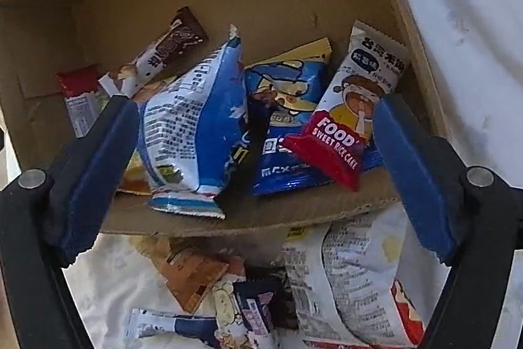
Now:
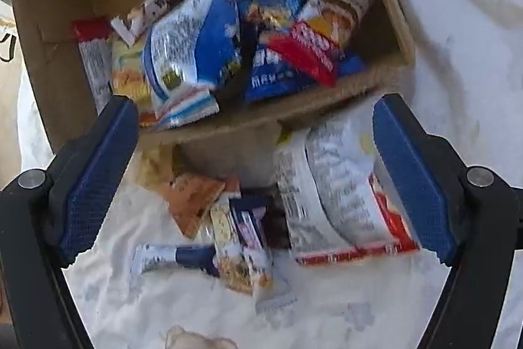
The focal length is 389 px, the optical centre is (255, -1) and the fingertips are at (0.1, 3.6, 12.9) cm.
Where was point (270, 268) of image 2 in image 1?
out of view
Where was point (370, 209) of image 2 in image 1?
[390, 318]
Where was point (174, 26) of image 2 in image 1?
[170, 109]
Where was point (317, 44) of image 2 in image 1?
[340, 141]
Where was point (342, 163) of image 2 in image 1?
[363, 273]
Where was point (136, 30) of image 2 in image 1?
[128, 92]
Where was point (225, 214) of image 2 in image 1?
[229, 296]
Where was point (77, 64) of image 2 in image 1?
[64, 121]
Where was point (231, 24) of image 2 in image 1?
[238, 105]
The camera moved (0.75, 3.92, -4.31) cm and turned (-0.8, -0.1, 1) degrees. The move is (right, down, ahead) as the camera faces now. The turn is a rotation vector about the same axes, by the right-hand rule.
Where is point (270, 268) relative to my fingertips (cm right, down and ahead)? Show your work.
Same point in image 1: out of view, so can't triangulate
Estimated depth ≈ 21.7 cm
Right of the camera ≈ 1.0 cm
Down from the camera ≈ 18.2 cm
Offset = (right, down, depth) − fingertips = (1.0, 18.2, 21.7) − (0.1, 3.6, 12.9) = (0.9, 14.6, 8.8) cm
If I closed now, would that point be between the fingertips? no
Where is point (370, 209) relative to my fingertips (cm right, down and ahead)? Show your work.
Same point in image 1: (390, 318)
Lens distortion: too large to triangulate
Estimated depth ≈ 17.2 cm
Right of the camera ≈ 5.9 cm
Down from the camera ≈ 10.8 cm
Offset = (right, down, depth) − fingertips = (5.9, 10.8, 17.2) − (0.1, 3.6, 12.9) = (5.8, 7.2, 4.3) cm
If I closed now, would that point be between the fingertips? no
